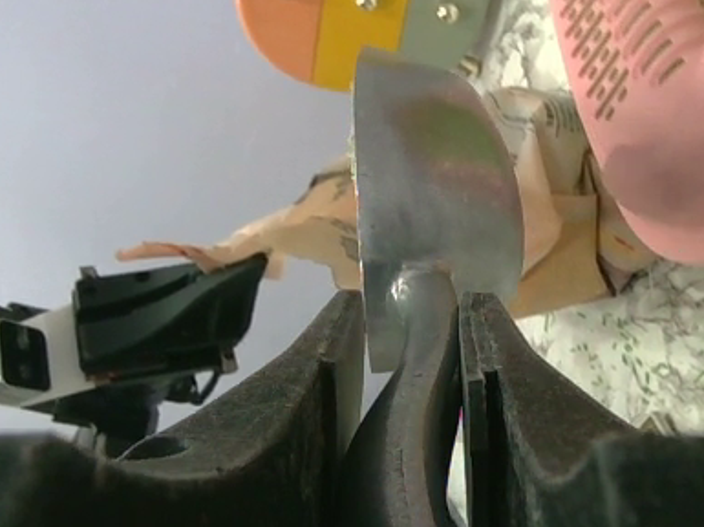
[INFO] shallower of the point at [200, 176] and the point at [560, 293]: The point at [560, 293].
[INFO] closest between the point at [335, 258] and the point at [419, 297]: The point at [419, 297].
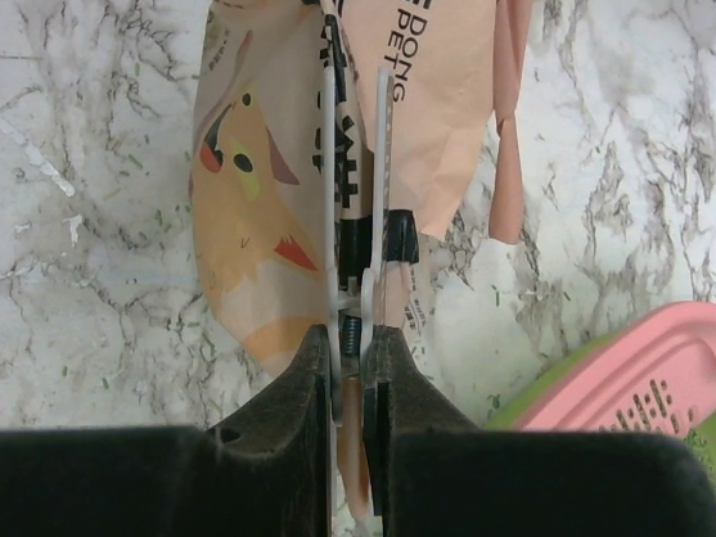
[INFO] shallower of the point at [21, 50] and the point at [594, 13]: The point at [21, 50].
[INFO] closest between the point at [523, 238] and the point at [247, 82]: The point at [247, 82].
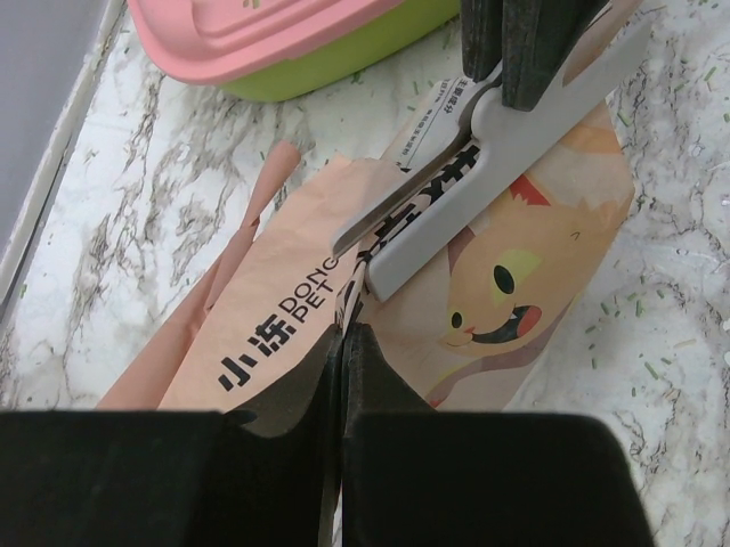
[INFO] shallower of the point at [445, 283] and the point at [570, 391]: The point at [445, 283].
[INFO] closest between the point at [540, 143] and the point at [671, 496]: The point at [540, 143].
